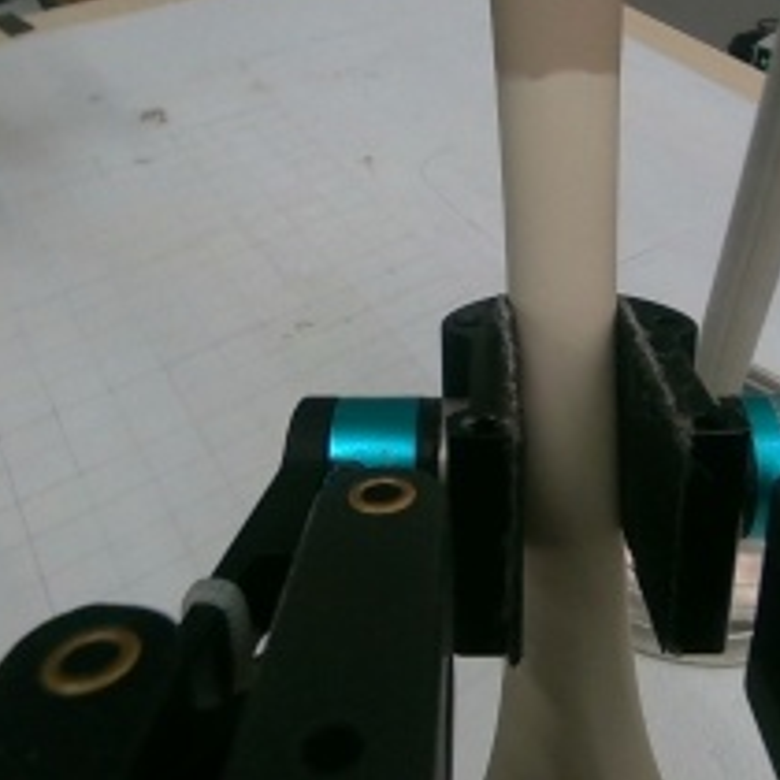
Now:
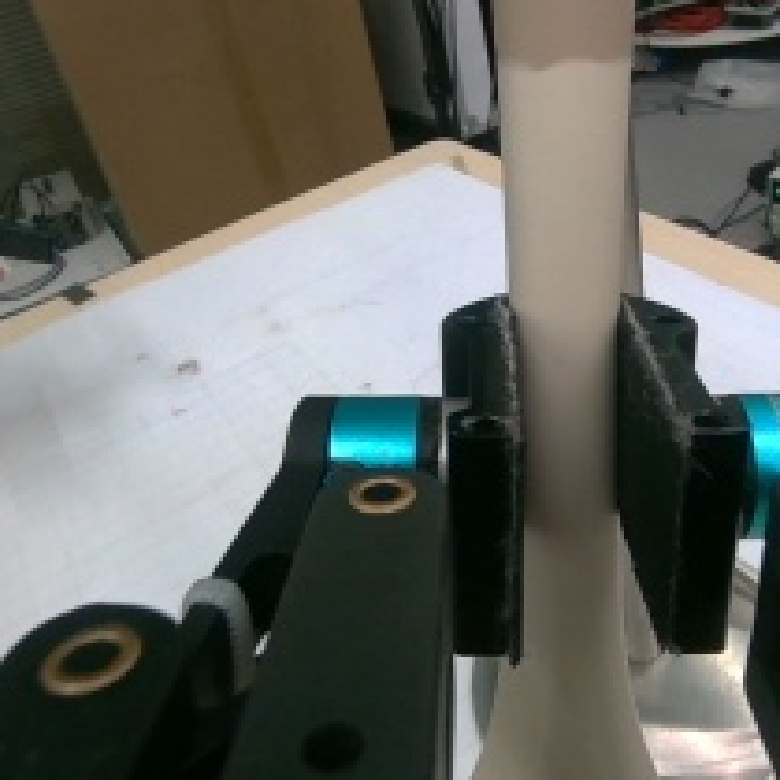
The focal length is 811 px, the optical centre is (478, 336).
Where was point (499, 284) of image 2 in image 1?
hidden
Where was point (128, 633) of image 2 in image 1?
on the gripper
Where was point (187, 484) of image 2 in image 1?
[155, 239]
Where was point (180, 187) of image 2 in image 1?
out of view
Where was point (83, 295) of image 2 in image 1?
[19, 26]
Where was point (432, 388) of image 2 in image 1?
[444, 171]
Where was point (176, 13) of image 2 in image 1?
out of view
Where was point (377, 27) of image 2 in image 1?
out of view
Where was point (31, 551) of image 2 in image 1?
out of view
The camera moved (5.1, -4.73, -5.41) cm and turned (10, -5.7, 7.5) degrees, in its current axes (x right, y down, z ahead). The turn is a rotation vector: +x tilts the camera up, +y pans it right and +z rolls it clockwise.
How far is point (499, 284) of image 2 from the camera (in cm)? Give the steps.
In image 1: hidden, so can't triangulate
Depth by eye ≈ 63.9 cm
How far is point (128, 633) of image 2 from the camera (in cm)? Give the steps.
In image 1: it moves with the camera, so can't triangulate
Depth by eye ≈ 5.5 cm
